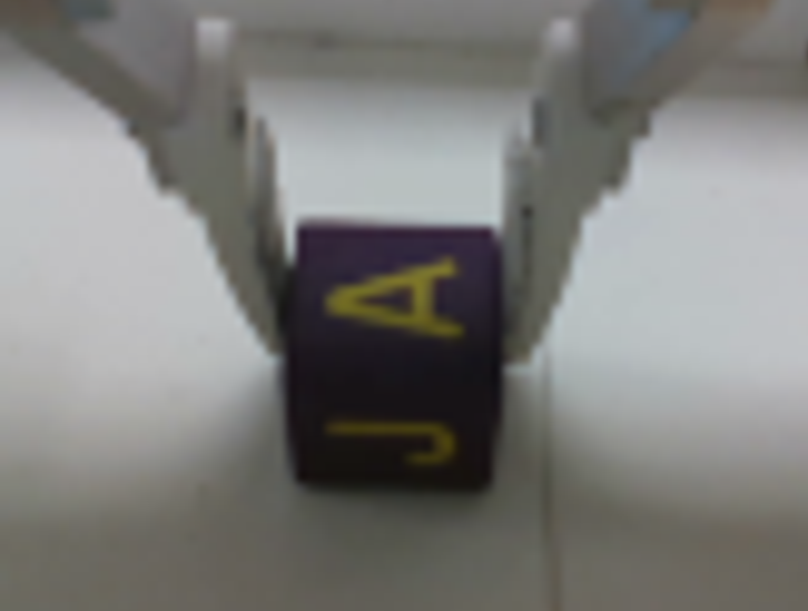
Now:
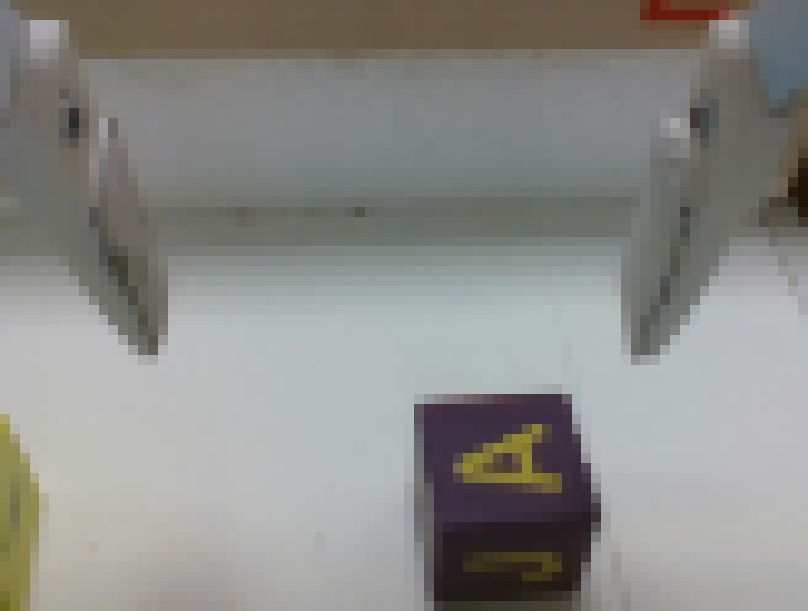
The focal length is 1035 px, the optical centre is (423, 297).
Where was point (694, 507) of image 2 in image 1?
[663, 405]
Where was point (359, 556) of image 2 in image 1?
[221, 418]
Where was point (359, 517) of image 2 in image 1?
[233, 372]
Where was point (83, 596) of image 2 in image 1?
out of view
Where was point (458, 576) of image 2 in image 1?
[325, 446]
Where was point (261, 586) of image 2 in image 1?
[90, 439]
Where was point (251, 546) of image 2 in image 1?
[90, 392]
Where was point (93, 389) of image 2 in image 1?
out of view
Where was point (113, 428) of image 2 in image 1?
out of view
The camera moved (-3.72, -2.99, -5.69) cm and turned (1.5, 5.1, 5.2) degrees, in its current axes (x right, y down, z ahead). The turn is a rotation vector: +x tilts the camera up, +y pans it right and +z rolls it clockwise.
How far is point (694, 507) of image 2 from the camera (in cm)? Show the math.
Same point in image 1: (663, 405)
Lens distortion: small
With the camera's turn undone = (663, 405) rotated by (-1.5, -5.1, -5.2) degrees = (578, 413)
Shift in x = 578 - 694 = -116 px
Pixels from centre = 578 - 423 = 155 px
Depth = (focal length * move right - pixels from centre * move ahead) / shift = (1035 * (-3.72) - 155 * (-5.69)) / (-116) = (-3850.2 - (-881.95)) / (-116) = -2968.25 / (-116) = 25.6 cm
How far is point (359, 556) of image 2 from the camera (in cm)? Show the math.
Same point in image 1: (221, 418)
Lens distortion: small
With the camera's turn undone = (221, 418) rotated by (-1.5, -5.1, -5.2) degrees = (136, 471)
Shift in x = 136 - 359 = -223 px
Pixels from centre = 136 - 423 = -287 px
Depth = (focal length * move right - pixels from centre * move ahead) / shift = (1035 * (-3.72) - (-287) * (-5.69)) / (-223) = (-3850.2 - 1633.03) / (-223) = -5483.23 / (-223) = 24.6 cm
